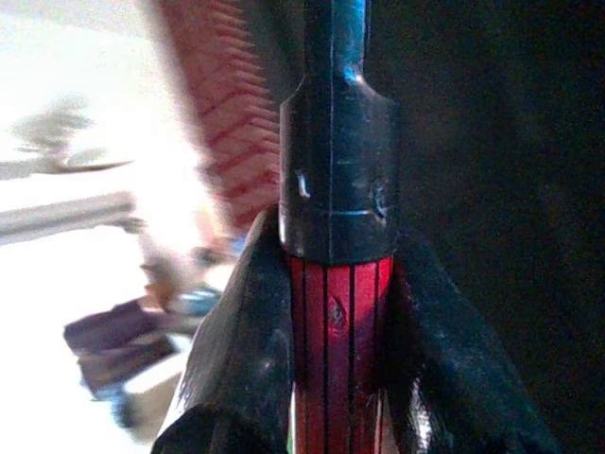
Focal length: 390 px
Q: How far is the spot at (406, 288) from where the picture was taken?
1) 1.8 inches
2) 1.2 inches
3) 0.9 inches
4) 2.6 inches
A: 4) 2.6 inches
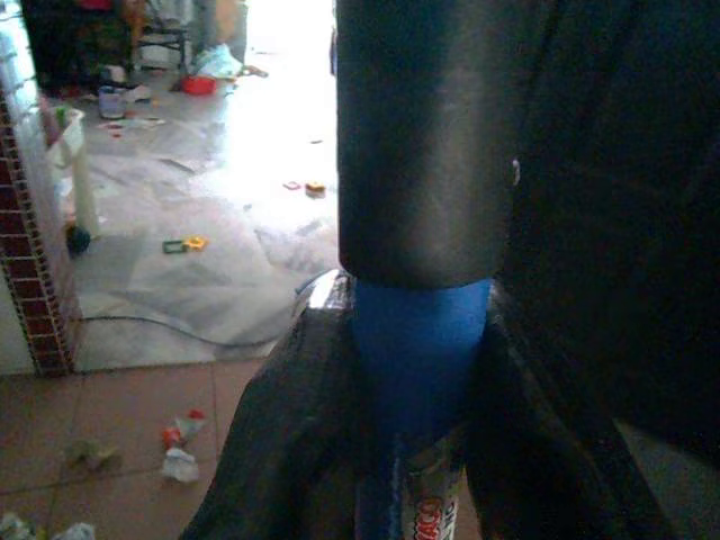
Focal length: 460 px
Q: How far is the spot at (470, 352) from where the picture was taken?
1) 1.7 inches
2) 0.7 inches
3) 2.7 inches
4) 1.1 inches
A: 3) 2.7 inches
